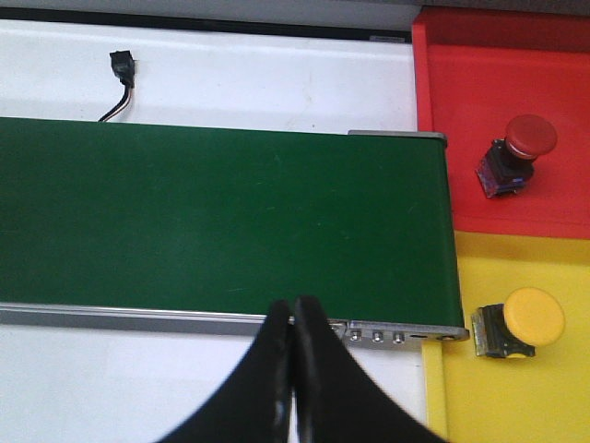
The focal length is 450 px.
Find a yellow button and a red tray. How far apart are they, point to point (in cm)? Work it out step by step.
Yellow button: pixel (521, 323), depth ≈ 29.2 cm
Red tray: pixel (460, 92), depth ≈ 47.1 cm
Gap in the image plane ≈ 19.5 cm
Depth gap = 47.1 - 29.2 = 17.9 cm
Distance = √(gap in the image plane² + depth gap²) = √(19.5² + 17.9²) = 26.5 cm
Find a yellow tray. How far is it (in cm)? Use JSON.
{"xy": [515, 398], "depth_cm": 34.2}
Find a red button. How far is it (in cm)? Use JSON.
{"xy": [515, 152], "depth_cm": 36.0}
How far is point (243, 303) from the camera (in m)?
0.304
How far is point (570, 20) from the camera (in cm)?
45.6
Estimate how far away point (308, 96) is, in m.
0.468
